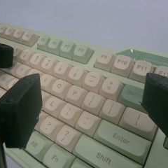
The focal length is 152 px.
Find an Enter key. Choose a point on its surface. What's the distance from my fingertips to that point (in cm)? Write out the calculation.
Where the fingertips would meet: at (93, 95), depth ≈ 11.2 cm
Enter key: at (122, 134), depth ≈ 11.3 cm
Ahead = object depth - fingertip depth = 11.3 - 11.2 = 0.1 cm
Right of the fingertips ≈ 2.2 cm
Down from the fingertips ≈ 2.9 cm
Straight-line distance = √(ahead² + right² + down²) = √(0.1² + 2.2² + 2.9²) = 3.6 cm
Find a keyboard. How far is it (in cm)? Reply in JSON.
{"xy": [115, 63], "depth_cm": 14.7}
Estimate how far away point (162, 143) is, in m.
0.110
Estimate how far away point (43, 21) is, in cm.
27.4
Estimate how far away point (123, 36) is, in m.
0.210
